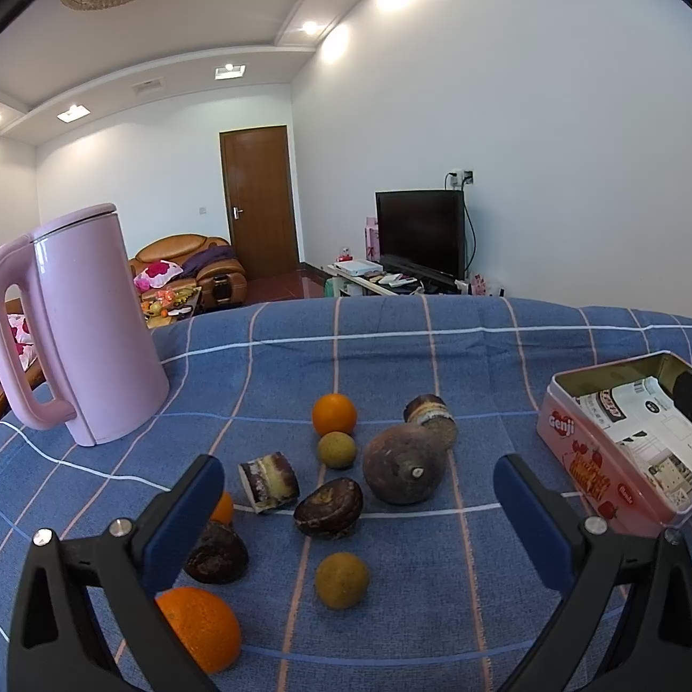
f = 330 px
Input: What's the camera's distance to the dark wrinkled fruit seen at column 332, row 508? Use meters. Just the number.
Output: 0.161
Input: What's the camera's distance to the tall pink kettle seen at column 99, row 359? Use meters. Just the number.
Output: 0.226
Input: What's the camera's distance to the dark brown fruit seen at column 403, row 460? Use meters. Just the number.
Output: 0.173
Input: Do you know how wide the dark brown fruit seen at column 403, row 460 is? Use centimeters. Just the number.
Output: 4.9
